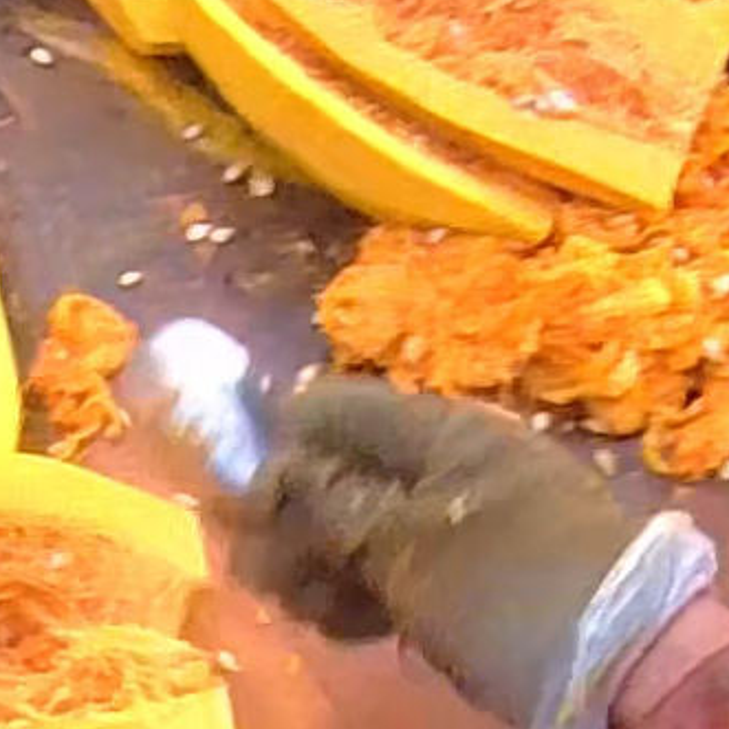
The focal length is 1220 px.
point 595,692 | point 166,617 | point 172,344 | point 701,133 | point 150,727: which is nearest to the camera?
point 595,692

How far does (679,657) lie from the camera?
27.6 centimetres

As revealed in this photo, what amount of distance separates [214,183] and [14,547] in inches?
9.24

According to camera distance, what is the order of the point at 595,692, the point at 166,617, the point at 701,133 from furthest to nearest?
the point at 701,133 → the point at 166,617 → the point at 595,692

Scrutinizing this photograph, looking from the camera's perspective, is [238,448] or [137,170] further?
[137,170]

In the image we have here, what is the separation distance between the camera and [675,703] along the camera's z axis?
26.5 cm

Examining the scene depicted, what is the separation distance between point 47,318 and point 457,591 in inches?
11.20

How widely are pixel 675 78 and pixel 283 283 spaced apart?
0.183 m

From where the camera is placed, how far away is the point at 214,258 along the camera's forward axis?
54.4 cm

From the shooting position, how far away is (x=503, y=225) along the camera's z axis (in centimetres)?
50.4

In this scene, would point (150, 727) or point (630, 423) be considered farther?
point (630, 423)

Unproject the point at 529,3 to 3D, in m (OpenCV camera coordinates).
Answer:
(0.068, -0.149, 0.522)

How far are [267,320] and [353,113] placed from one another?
0.309 feet

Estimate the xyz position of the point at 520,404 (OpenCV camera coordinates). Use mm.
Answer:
(65, 17, 510)

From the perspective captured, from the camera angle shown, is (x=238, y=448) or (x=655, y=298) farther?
(x=655, y=298)

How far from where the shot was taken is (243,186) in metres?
0.564

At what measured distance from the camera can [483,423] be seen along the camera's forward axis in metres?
0.306

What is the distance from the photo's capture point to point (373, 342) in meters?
0.502

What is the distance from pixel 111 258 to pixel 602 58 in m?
0.225

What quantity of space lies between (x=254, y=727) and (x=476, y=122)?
0.838 ft

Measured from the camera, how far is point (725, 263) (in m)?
0.503

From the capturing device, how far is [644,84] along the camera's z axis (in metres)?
0.512

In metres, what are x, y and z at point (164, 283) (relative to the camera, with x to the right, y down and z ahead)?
(-0.088, -0.036, 0.537)
